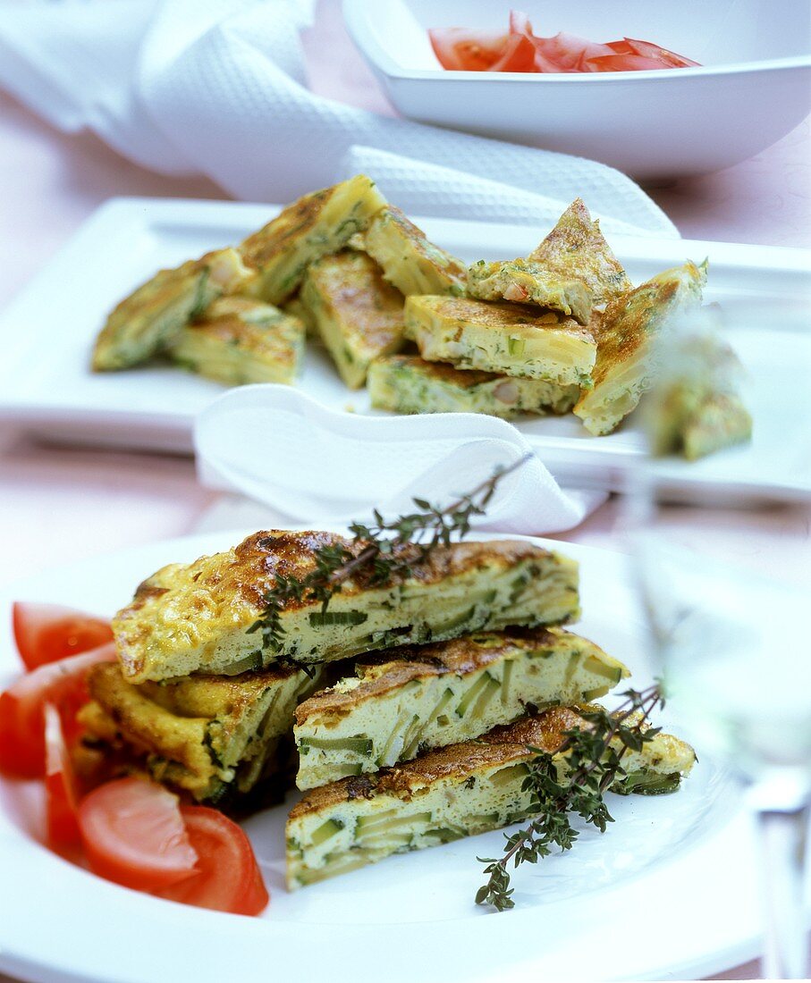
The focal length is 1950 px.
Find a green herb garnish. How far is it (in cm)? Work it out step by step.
Location: (572, 787)
Opposite edges: (480, 903), (654, 685)
Apparent size = √((654 - 480)² + (903 - 685)²) = 279 px
Physical size ≈ 6.3 cm
Depth = focal length × physical size / apparent size = 1950 × 6.3 / 279 = 44.0 cm
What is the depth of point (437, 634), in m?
0.464
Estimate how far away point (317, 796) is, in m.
0.458
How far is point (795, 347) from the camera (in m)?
0.390
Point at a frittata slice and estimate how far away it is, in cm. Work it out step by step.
Location: (353, 617)
Opposite edges: (113, 625), (577, 578)
Apparent size = √((577 - 113)² + (625 - 578)²) = 466 px
Physical size ≈ 11.0 cm
Depth = focal length × physical size / apparent size = 1950 × 11.0 / 466 = 46.0 cm
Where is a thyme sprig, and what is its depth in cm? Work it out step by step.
Location: (375, 552)
Opposite edges: (248, 629), (529, 458)
Apparent size = √((529 - 248)² + (629 - 458)²) = 329 px
Physical size ≈ 7.7 cm
Depth = focal length × physical size / apparent size = 1950 × 7.7 / 329 = 45.6 cm
